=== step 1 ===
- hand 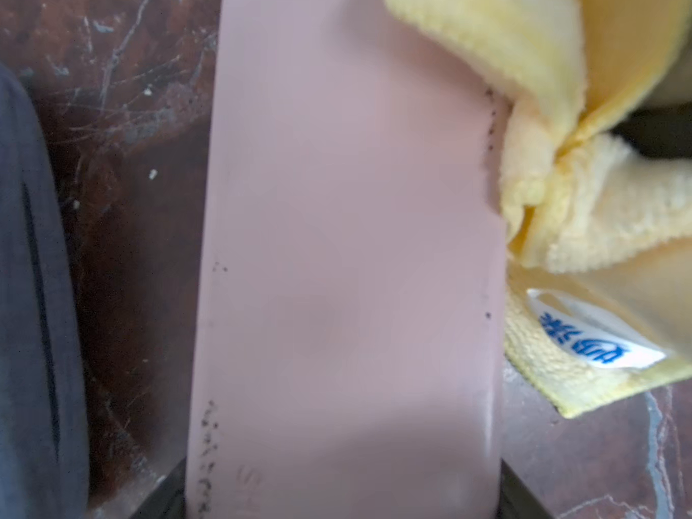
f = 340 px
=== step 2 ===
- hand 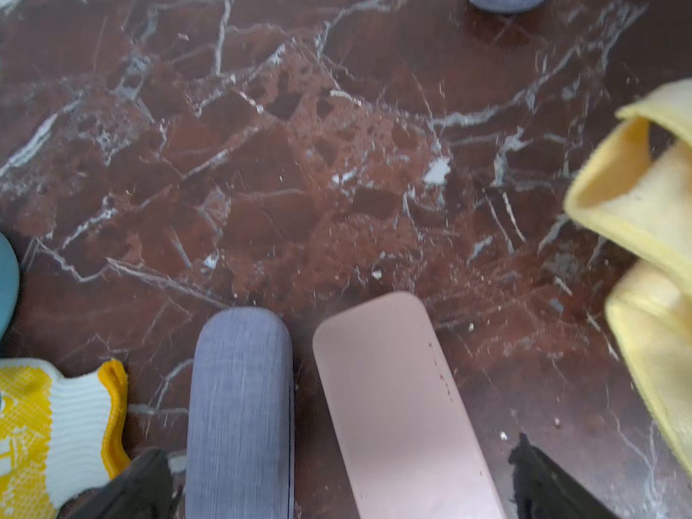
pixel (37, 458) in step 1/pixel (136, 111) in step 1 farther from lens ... Pixel (136, 111) in step 1
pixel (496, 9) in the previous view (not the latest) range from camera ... 6 cm
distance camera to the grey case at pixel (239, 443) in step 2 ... 18 cm
